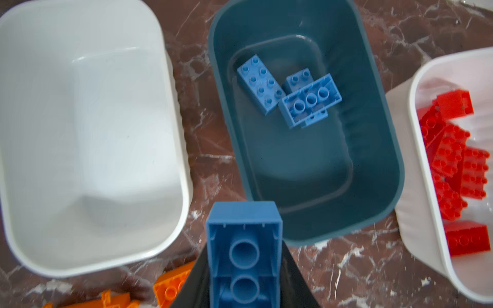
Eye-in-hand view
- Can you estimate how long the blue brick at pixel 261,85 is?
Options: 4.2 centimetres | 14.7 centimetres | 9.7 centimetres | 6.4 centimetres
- 6.4 centimetres
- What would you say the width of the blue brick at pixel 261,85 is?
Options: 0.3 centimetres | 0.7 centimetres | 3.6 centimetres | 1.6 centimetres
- 3.6 centimetres
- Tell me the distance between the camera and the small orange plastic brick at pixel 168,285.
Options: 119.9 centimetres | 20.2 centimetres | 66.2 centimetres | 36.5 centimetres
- 20.2 centimetres
